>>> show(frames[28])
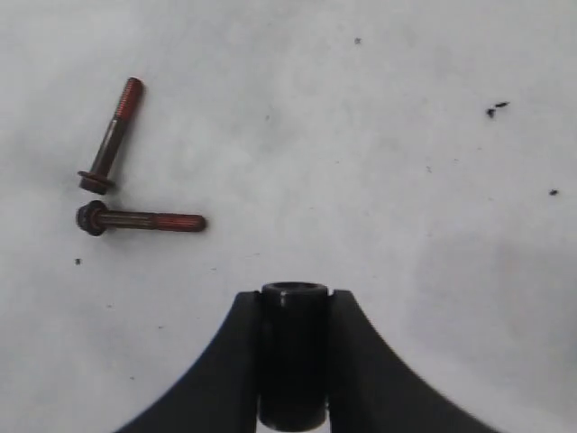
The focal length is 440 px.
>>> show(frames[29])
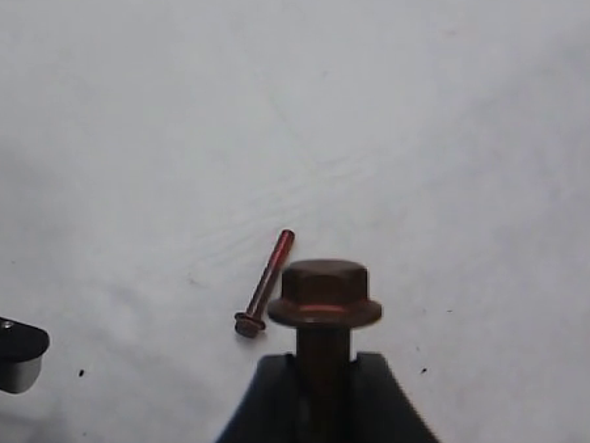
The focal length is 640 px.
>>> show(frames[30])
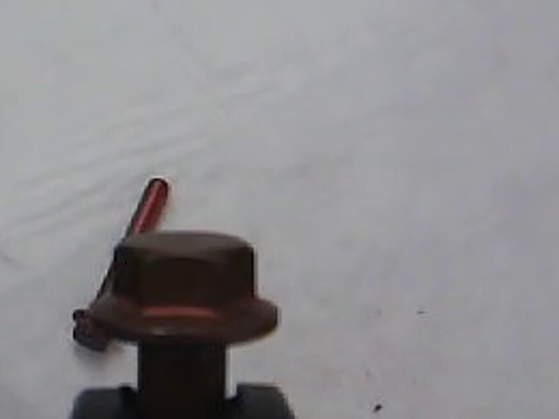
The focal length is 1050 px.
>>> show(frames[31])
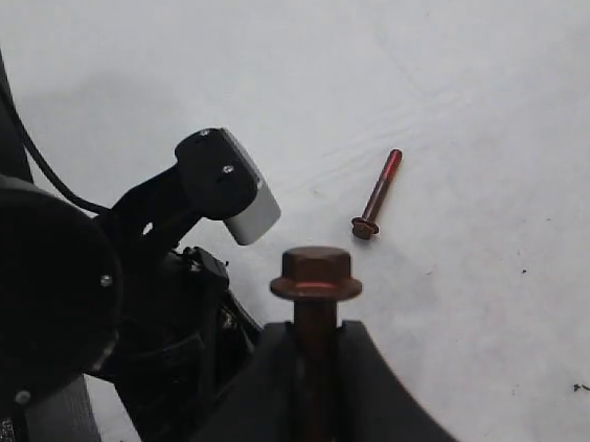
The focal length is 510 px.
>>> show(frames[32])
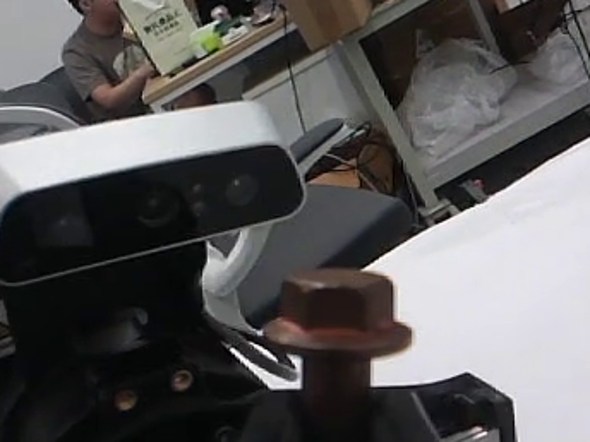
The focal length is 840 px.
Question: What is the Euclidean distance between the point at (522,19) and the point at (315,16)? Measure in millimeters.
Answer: 782

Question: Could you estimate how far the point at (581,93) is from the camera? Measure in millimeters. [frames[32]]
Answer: 2308

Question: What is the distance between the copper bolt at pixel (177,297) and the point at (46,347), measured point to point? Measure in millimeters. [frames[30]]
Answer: 316

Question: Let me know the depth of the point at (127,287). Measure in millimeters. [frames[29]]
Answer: 413

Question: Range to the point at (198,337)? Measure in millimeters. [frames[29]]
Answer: 402

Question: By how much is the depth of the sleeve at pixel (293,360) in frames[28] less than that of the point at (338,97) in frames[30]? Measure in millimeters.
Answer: 355

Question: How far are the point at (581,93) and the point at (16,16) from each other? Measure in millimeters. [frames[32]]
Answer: 2474

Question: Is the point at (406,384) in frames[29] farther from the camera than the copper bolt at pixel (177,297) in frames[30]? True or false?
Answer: True

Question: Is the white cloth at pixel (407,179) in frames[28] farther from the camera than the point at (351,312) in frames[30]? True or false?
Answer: False

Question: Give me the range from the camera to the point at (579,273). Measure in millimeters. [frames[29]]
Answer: 421

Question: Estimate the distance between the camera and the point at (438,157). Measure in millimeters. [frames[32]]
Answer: 2399

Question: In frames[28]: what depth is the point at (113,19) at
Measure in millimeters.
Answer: 289

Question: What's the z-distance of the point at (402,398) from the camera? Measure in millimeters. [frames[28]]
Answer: 69

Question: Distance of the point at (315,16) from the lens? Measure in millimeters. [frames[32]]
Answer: 2178

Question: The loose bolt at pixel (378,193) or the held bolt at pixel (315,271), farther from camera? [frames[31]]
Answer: loose bolt

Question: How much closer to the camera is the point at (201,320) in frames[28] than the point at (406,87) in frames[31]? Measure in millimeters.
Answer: 167

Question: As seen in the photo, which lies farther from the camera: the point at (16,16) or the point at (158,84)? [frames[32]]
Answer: point at (16,16)

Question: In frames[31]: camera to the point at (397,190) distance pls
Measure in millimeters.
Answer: 374

